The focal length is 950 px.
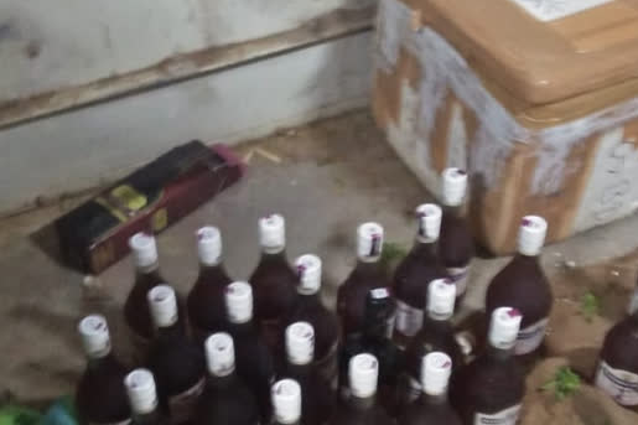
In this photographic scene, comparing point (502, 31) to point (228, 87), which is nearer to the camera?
point (502, 31)

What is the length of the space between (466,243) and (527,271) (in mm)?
103

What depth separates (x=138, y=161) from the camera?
1627mm

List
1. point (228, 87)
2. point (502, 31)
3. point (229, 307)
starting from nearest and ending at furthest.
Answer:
point (229, 307), point (502, 31), point (228, 87)

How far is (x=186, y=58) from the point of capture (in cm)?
154

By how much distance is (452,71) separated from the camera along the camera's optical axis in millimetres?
1370

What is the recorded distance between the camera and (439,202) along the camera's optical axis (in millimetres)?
1570

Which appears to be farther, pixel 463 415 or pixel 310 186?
pixel 310 186

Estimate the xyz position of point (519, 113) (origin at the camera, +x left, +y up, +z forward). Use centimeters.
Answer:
(-27, 13, 126)

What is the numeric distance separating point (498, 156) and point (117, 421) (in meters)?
0.62

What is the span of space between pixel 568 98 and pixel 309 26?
52 cm

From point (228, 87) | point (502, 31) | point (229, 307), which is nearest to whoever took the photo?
point (229, 307)

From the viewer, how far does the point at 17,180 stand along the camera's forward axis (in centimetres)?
155

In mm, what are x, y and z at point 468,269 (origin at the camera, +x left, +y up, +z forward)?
(-216, -82, 1368)

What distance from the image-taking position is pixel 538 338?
129 centimetres

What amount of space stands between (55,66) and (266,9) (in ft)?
1.15

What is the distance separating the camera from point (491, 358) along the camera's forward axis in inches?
45.1

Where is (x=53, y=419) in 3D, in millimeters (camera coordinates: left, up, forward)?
(341, -266, 1229)

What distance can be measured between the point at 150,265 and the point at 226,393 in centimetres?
19

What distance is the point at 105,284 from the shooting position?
4.76 feet

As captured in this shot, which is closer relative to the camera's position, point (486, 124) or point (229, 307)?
point (229, 307)

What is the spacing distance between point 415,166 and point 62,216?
58 cm

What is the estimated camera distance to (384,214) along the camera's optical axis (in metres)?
1.56
